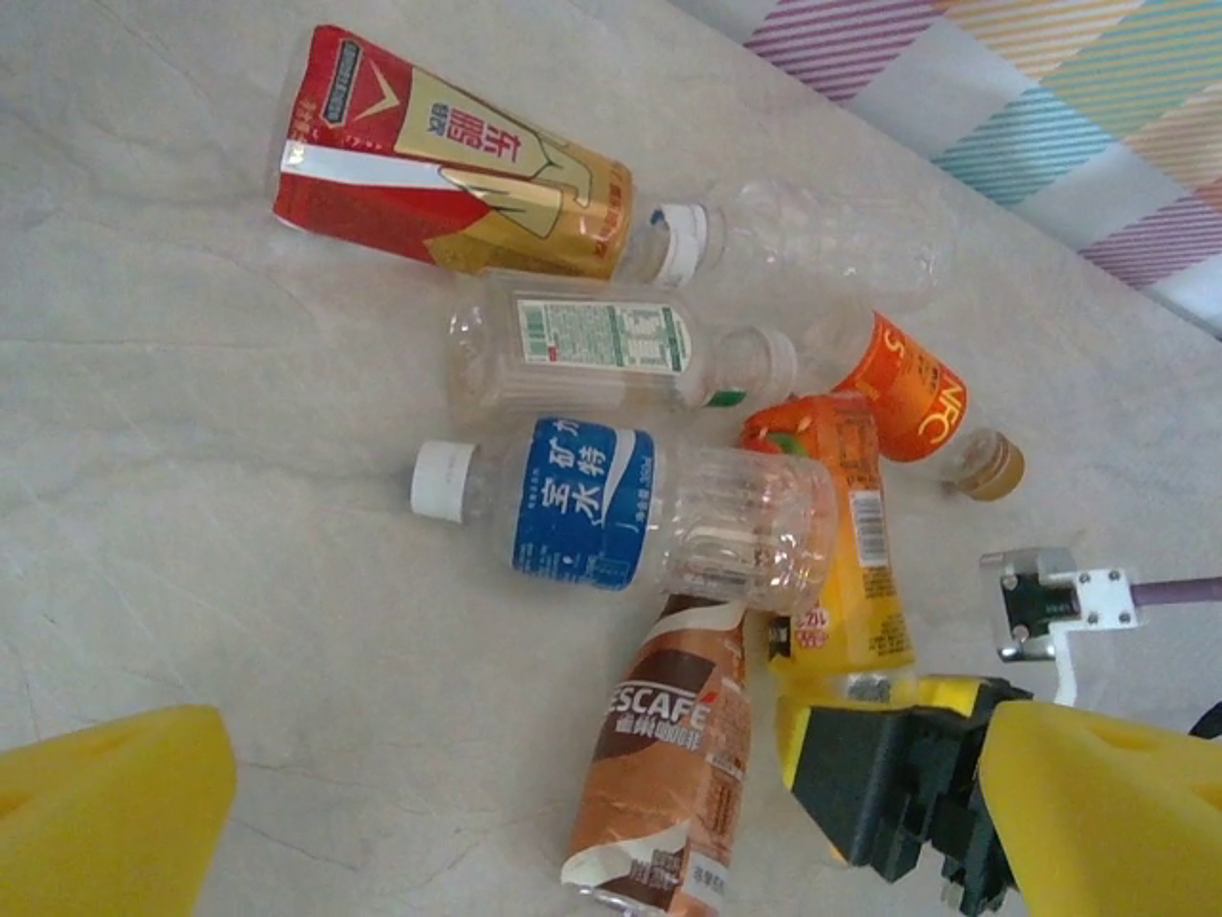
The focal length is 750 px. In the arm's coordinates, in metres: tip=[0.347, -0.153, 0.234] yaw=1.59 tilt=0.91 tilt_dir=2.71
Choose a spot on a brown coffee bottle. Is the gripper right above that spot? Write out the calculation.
Brown coffee bottle: at (669, 763)
Spot straight below the gripper: (316, 732)
Offset right in the picture ≈ 0.113 m
Offset up in the picture ≈ -0.011 m
Picture right, in the arm's axes = (cos(yaw), sin(yaw)) = (cos(1.59), sin(1.59)) = (-0.019, 1.000)
Picture up, in the arm's axes = (-sin(yaw), cos(yaw)) = (-1.000, -0.019)
Move = offset right · picture right + offset up · picture up = 0.113 · (-0.019, 1.000) + (-0.011) · (-1.000, -0.019) = (0.009, 0.113) m
Goal = tip + move = (0.347, -0.153) + (0.009, 0.113) = (0.356, -0.040) m
Distance to move = √(0.009² + 0.113²) = 0.113 m
Lined up (within 0.02 m)? 0.113 ≥ 0.02, so no
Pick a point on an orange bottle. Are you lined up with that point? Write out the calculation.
Orange bottle: at (907, 392)
Spot straight below the gripper: (316, 732)
Offset right in the picture ≈ 0.255 m
Offset up in the picture ≈ 0.158 m
Picture right, in the arm's axes = (cos(yaw), sin(yaw)) = (cos(1.59), sin(1.59)) = (-0.019, 1.000)
Picture up, in the arm's axes = (-sin(yaw), cos(yaw)) = (-1.000, -0.019)
Move = offset right · picture right + offset up · picture up = 0.255 · (-0.019, 1.000) + 0.158 · (-1.000, -0.019) = (-0.163, 0.252) m
Goal = tip + move = (0.347, -0.153) + (-0.163, 0.252) = (0.184, 0.099) m
Distance to move = √((-0.163)² + 0.252²) = 0.300 m
Lined up (within 0.02 m)? 0.300 ≥ 0.02, so no
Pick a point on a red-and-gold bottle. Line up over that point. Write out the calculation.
Red-and-gold bottle: at (449, 172)
Spot straight below the gripper: (316, 732)
Offset right in the picture ≈ 0.014 m
Offset up in the picture ≈ 0.198 m
Picture right, in the arm's axes = (cos(yaw), sin(yaw)) = (cos(1.59), sin(1.59)) = (-0.019, 1.000)
Picture up, in the arm's axes = (-sin(yaw), cos(yaw)) = (-1.000, -0.019)
Move = offset right · picture right + offset up · picture up = 0.014 · (-0.019, 1.000) + 0.198 · (-1.000, -0.019) = (-0.198, 0.010) m
Goal = tip + move = (0.347, -0.153) + (-0.198, 0.010) = (0.149, -0.143) m
Distance to move = √((-0.198)² + 0.010²) = 0.198 m
Lined up before the move (within 0.02 m)? 0.198 ≥ 0.02, so no
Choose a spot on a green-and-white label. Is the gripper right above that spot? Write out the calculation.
Green-and-white label: at (592, 344)
Spot straight below the gripper: (316, 732)
Offset right in the picture ≈ 0.078 m
Offset up in the picture ≈ 0.144 m
Picture right, in the arm's axes = (cos(yaw), sin(yaw)) = (cos(1.59), sin(1.59)) = (-0.019, 1.000)
Picture up, in the arm's axes = (-sin(yaw), cos(yaw)) = (-1.000, -0.019)
Move = offset right · picture right + offset up · picture up = 0.078 · (-0.019, 1.000) + 0.144 · (-1.000, -0.019) = (-0.145, 0.075) m
Goal = tip + move = (0.347, -0.153) + (-0.145, 0.075) = (0.202, -0.078) m
Distance to move = √((-0.145)² + 0.075²) = 0.163 m
Lined up (within 0.02 m)? 0.163 ≥ 0.02, so no
